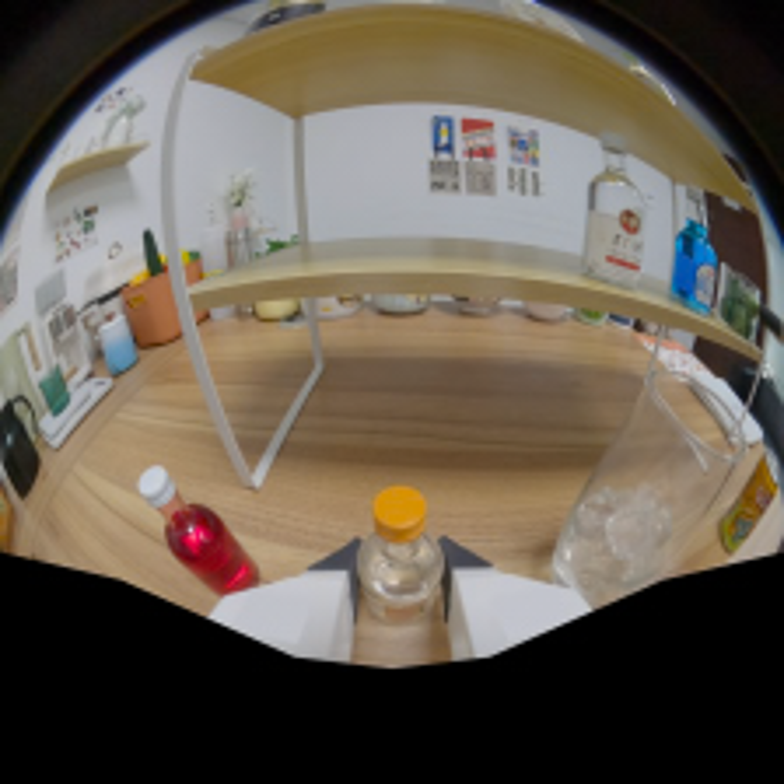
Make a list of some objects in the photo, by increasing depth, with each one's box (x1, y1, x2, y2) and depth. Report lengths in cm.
clear liquor bottle: [584, 133, 648, 287]; 10.9 cm
red bottle with white cap: [140, 466, 259, 595]; 11.3 cm
terracotta pot: [122, 262, 203, 346]; 44.7 cm
green cup: [574, 308, 609, 326]; 52.7 cm

